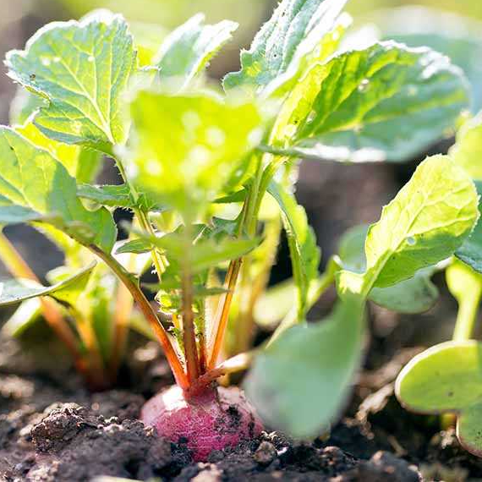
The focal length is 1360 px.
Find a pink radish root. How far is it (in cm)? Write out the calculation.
Pixel: (202, 418)
Edge pixels: (142, 414), (260, 423)
Size in pixels = √((260 − 142)² + (423 − 414)²) = 118 px
Actual size ≈ 2.4 cm
Distance from the camera = focal length × actual size ÷ size in pixels = 1360 × 2.4 ÷ 118 = 27.7 cm
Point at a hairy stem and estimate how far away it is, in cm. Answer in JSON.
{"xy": [29, 273], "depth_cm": 33.6}
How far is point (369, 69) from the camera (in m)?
0.27
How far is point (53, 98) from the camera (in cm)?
27.3
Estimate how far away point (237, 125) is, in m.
0.23
